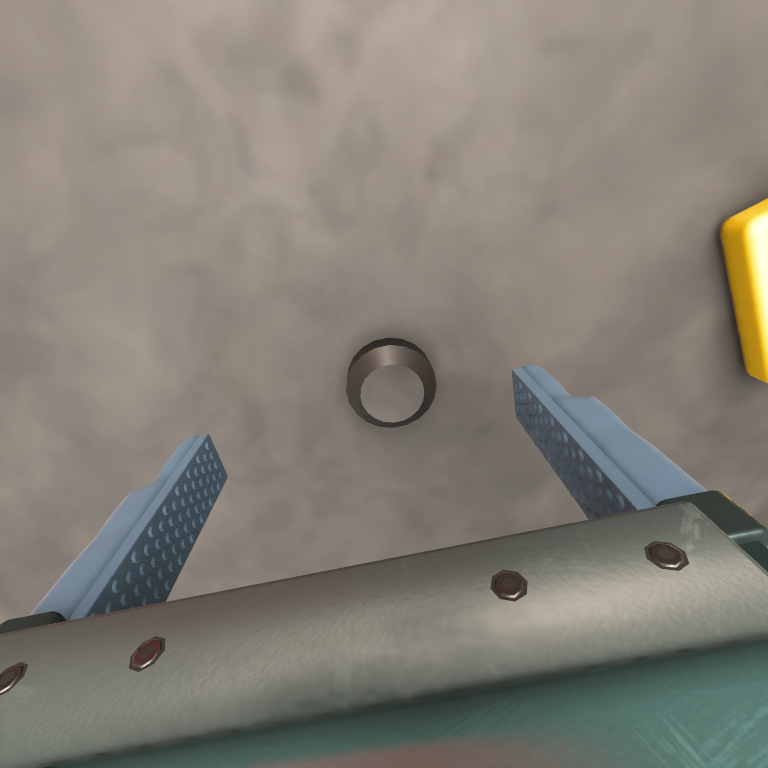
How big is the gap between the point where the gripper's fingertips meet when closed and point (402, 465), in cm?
5.7

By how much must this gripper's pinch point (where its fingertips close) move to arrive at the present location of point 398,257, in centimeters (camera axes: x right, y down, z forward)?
(1.3, -6.4, 1.0)

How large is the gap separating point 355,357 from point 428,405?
37 millimetres

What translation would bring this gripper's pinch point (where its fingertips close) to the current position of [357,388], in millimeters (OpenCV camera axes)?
(-3, -13, 15)

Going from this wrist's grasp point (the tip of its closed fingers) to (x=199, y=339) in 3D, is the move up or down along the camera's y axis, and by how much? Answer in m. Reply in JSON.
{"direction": "up", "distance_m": 0.033}

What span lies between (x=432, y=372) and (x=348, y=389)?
0.04m

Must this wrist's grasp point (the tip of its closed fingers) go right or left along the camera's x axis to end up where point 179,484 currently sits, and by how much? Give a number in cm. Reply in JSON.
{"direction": "left", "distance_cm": 5.5}

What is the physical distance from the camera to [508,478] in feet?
0.68

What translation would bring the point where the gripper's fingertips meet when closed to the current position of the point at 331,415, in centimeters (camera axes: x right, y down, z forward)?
(-1.7, -0.1, 3.6)

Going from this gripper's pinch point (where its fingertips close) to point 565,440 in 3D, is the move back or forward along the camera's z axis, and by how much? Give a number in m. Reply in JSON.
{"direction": "back", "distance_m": 0.045}

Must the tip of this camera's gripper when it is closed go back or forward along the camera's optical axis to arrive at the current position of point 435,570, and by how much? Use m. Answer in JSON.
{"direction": "back", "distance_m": 0.092}

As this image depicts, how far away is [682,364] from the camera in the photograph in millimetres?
186

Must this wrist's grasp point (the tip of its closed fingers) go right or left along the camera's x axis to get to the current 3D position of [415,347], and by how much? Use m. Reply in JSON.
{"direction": "right", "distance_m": 0.020}

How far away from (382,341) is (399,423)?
1.40 inches

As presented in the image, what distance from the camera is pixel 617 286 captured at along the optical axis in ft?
0.56

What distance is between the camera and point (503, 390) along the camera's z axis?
18.7 centimetres

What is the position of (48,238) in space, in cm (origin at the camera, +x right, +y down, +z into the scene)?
(-12.4, -5.4, 15.3)

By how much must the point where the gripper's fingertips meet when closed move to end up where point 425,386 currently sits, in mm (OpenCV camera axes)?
(24, -14, 16)

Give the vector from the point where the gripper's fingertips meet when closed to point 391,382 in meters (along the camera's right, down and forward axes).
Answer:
(0.010, -0.016, 0.013)

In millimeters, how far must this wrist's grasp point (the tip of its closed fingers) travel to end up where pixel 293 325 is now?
53
